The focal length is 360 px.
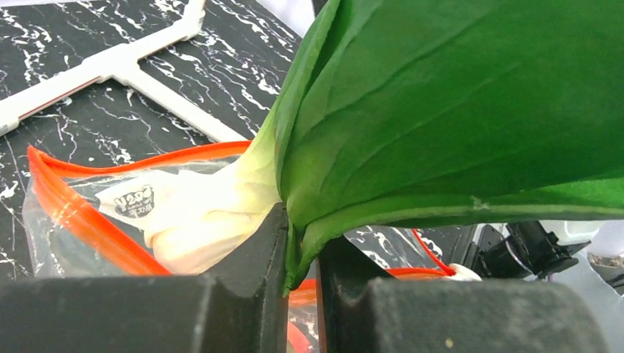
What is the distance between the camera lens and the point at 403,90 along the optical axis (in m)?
0.069

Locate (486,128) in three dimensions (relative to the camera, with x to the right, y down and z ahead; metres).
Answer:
(0.031, -0.009, 0.065)

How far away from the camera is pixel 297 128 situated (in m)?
0.093

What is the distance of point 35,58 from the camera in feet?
1.504

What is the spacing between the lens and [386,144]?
0.076 metres

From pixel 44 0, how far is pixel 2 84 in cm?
20.2

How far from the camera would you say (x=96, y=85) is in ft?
1.553

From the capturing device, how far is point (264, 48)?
727mm

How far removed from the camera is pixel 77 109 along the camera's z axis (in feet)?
1.429

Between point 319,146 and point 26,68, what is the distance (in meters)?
0.521

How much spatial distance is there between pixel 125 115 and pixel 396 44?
1.562ft

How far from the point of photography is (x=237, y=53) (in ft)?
2.216

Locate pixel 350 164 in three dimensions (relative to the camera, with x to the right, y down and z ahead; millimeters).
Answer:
(9, -3, 84)

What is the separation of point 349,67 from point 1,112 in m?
0.439

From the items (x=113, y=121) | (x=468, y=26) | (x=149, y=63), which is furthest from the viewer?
(x=149, y=63)

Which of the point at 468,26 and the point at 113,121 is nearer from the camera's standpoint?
the point at 468,26

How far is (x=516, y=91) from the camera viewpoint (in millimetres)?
60

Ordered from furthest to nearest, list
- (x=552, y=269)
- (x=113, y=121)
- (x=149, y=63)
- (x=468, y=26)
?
(x=149, y=63)
(x=552, y=269)
(x=113, y=121)
(x=468, y=26)

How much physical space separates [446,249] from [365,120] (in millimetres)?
553

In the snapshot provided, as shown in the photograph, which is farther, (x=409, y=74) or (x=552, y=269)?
(x=552, y=269)

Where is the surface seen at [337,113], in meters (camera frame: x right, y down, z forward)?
(0.006, -0.014, 0.081)

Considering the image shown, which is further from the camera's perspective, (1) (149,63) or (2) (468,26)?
(1) (149,63)

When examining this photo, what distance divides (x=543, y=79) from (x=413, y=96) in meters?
0.021
